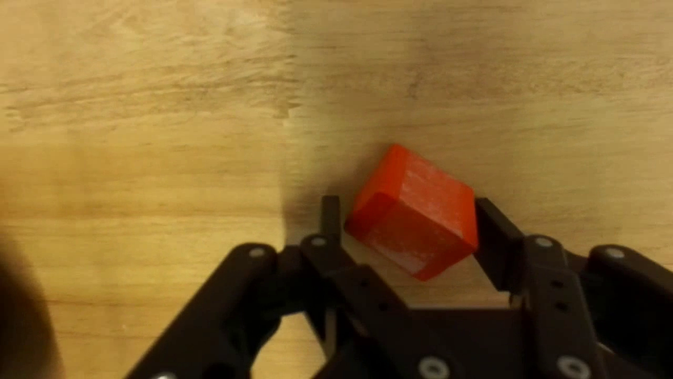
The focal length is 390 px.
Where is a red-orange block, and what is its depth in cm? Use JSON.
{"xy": [420, 210], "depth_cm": 13.6}
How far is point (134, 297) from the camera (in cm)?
19.6
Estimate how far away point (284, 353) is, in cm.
19.7
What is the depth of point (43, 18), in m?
0.163
